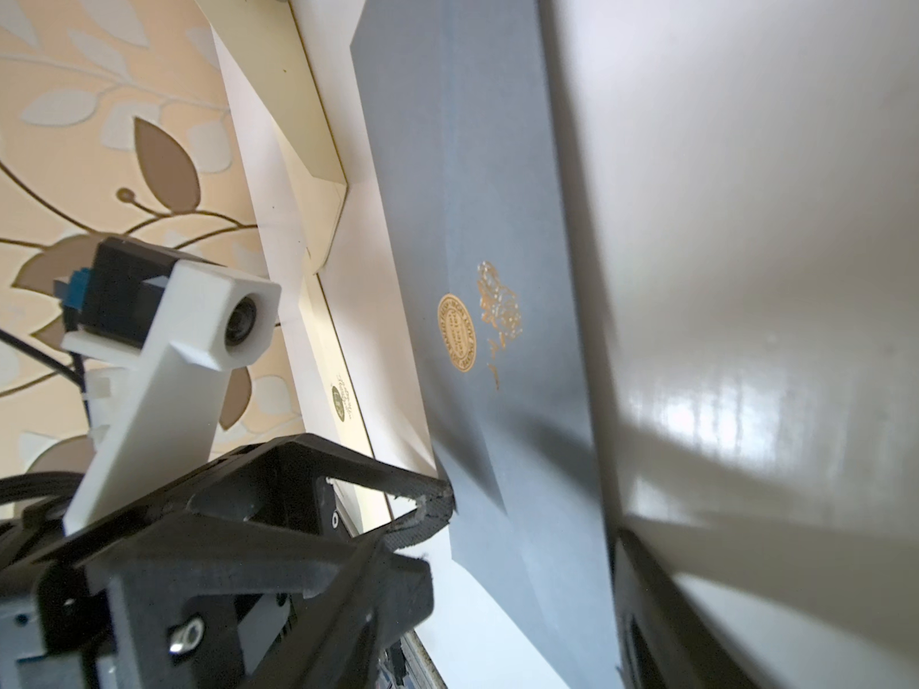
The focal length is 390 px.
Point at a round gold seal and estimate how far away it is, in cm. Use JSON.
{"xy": [457, 326], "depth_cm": 13.9}
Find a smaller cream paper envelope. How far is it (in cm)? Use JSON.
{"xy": [254, 24], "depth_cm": 18.9}
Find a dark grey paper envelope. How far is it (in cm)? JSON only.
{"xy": [449, 58], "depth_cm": 10.4}
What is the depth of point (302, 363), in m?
0.468
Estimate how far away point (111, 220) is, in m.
0.493
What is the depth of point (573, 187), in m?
0.083
